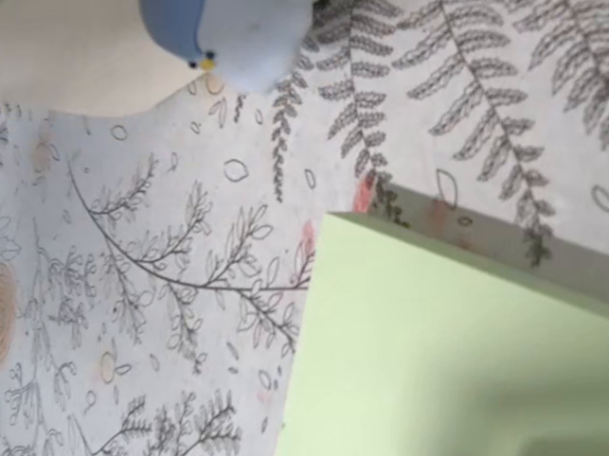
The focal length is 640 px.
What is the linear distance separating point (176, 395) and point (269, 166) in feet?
0.223

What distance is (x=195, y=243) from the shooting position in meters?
0.186

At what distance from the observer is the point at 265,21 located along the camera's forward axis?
0.121m

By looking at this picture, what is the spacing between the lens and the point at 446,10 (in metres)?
0.122

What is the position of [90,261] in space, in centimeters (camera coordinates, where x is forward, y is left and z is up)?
(23.3, 6.9, -0.9)

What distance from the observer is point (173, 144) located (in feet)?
0.649

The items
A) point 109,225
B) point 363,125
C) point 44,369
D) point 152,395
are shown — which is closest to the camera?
point 363,125

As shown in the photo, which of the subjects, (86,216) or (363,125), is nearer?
(363,125)

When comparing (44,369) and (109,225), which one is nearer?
(109,225)

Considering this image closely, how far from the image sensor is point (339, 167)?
14.4 centimetres

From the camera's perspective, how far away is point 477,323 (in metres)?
0.107

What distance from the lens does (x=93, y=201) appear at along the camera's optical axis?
0.234 meters

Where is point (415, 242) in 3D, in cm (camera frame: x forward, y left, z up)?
(11.8, -2.1, -0.2)

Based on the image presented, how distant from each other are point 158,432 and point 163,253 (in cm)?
4.7

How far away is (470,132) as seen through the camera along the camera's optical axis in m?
0.117

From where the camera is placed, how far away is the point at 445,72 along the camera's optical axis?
12.2cm

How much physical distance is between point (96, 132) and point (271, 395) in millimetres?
120

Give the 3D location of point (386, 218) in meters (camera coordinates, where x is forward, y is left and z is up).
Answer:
(0.133, -0.018, 0.002)

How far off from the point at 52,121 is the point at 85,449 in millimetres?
114

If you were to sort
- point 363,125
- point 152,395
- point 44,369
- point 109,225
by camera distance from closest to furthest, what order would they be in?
point 363,125, point 152,395, point 109,225, point 44,369

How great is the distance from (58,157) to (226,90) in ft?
0.347

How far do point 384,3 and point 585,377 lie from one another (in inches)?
3.28

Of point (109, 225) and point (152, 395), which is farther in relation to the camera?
point (109, 225)
